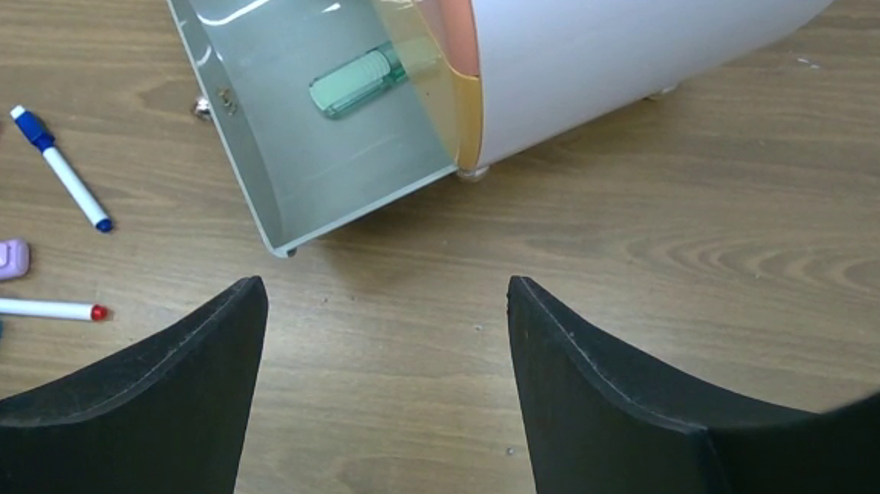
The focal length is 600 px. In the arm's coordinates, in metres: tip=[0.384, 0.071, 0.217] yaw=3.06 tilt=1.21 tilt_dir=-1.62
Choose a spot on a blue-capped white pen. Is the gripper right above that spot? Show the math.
Blue-capped white pen: pixel (31, 126)
Where the gripper would land: (433, 363)
Gap right in the image ≈ -0.261 m
Gap up in the image ≈ 0.156 m
Image right, in the arm's axes = (cos(yaw), sin(yaw)) = (cos(3.06), sin(3.06)) = (-0.997, 0.082)
Image up, in the arm's axes = (-sin(yaw), cos(yaw)) = (-0.082, -0.997)
Move = gap right × image right + gap up × image up = -0.261 × (-0.997, 0.082) + 0.156 × (-0.082, -0.997) = (0.247, -0.177) m
New position = tip + move = (0.384, 0.071) + (0.247, -0.177) = (0.631, -0.106) m
Length of the move = √(0.247² + (-0.177)²) = 0.304 m
Lined up (within 0.02 m)? 0.304 ≥ 0.02, so no
